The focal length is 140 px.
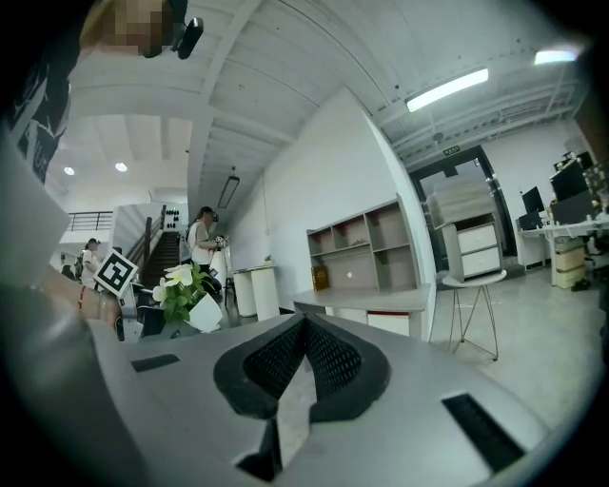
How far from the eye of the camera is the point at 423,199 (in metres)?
2.75

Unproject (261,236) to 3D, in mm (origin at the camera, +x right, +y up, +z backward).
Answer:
(-799, 125, -2532)

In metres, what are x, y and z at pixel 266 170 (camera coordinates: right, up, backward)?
(-0.705, 1.330, -2.426)

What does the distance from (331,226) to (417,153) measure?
3100mm

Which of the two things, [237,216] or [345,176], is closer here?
[345,176]

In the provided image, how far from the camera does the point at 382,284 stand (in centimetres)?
92.1

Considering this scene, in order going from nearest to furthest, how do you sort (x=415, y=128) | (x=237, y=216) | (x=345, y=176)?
1. (x=345, y=176)
2. (x=415, y=128)
3. (x=237, y=216)

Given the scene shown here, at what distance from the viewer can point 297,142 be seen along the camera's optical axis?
1762 millimetres

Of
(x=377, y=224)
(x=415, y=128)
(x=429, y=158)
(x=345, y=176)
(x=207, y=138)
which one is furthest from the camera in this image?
(x=429, y=158)

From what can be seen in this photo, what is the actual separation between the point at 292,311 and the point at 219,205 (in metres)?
2.61

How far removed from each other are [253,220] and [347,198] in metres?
2.15

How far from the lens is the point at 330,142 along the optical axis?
133.8 centimetres

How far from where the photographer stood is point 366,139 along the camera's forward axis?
41.16 inches

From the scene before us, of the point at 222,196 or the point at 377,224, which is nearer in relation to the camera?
the point at 377,224

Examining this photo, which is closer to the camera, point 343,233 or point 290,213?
point 343,233

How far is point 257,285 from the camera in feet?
5.48

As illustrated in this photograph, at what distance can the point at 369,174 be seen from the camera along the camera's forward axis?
1055 mm

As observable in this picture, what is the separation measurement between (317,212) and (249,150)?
1669 millimetres

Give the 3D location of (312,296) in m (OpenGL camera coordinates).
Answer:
(0.057, -0.420, -1.099)

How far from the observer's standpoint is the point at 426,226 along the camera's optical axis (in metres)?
2.74

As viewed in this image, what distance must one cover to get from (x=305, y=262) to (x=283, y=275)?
541mm

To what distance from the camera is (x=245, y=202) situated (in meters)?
3.20

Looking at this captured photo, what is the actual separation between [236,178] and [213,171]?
0.62 meters
